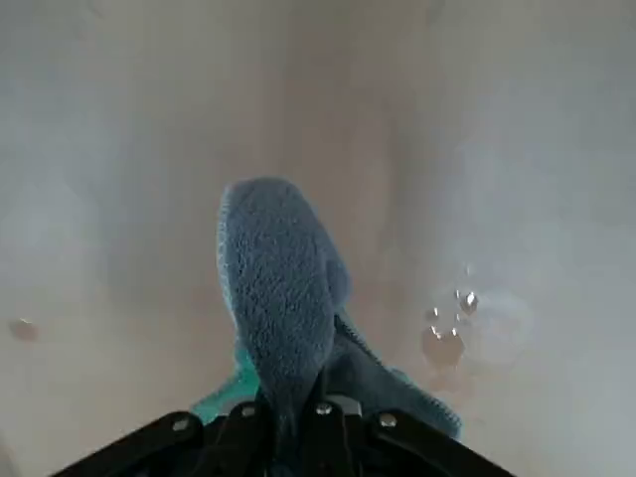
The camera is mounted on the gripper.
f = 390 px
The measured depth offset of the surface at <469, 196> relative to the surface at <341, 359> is 4 in.
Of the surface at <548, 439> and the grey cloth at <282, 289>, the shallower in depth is the grey cloth at <282, 289>.
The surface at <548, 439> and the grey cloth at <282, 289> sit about 14 in from each other.
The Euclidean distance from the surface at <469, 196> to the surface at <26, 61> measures 11 in.
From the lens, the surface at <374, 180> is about 10 in away.
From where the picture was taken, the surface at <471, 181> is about 10 in away.
